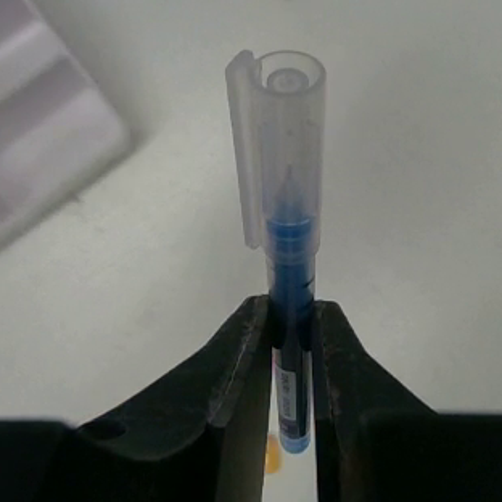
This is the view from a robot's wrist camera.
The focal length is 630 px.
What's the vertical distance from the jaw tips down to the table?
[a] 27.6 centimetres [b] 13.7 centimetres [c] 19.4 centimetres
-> [a] 27.6 centimetres
